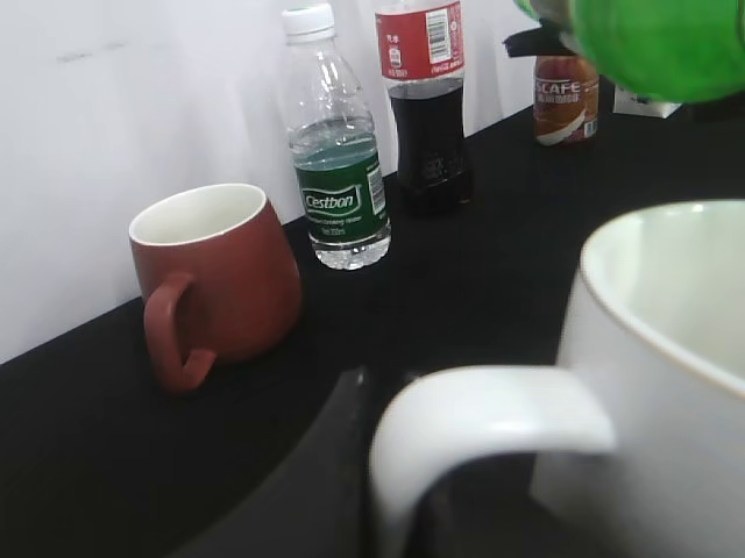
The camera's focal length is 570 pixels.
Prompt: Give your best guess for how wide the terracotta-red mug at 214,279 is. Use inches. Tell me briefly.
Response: Roughly 3.2 inches.

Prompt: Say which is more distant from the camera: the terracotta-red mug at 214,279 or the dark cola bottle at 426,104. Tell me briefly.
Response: Probably the dark cola bottle.

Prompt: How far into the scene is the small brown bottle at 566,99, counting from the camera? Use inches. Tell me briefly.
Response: It's roughly 18.6 inches from the lens.

